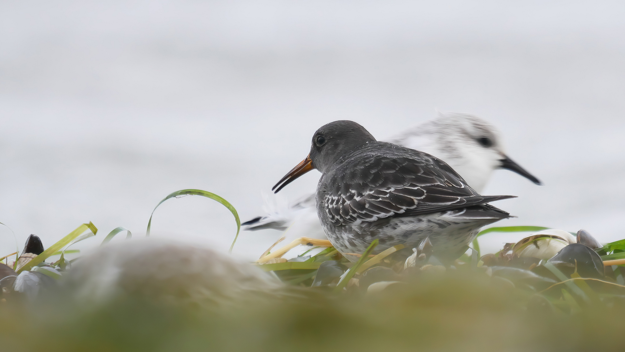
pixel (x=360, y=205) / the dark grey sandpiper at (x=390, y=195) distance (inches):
0.9
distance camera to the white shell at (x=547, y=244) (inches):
14.3
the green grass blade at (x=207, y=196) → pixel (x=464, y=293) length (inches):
7.6
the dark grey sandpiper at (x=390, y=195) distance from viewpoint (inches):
13.9
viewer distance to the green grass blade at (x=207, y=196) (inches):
14.1
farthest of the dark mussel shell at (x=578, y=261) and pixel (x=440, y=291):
dark mussel shell at (x=578, y=261)
